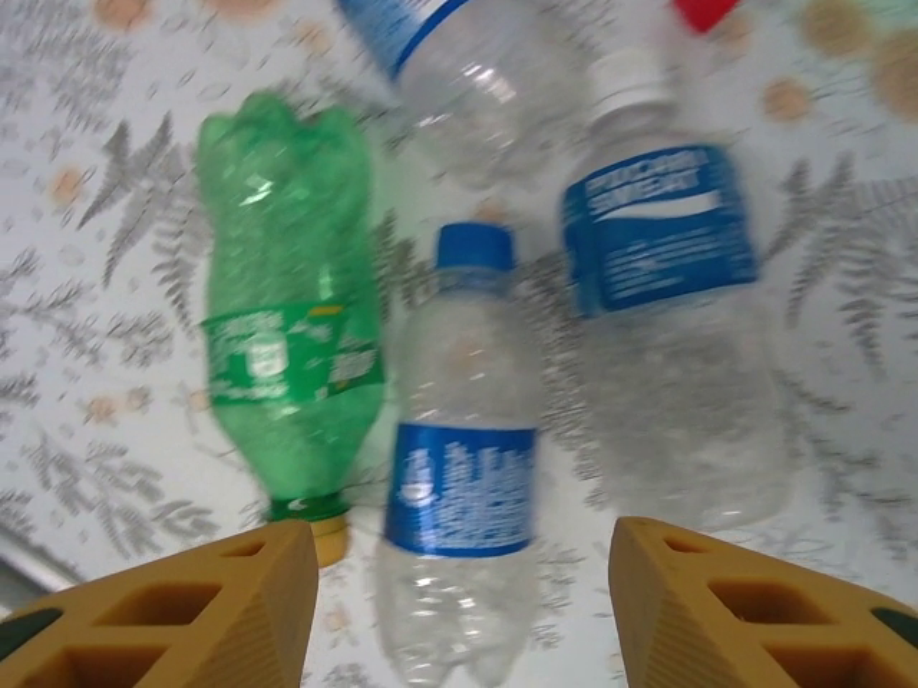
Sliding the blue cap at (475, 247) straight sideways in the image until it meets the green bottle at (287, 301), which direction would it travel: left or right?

Left

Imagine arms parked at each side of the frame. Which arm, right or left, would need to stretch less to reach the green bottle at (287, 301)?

Left

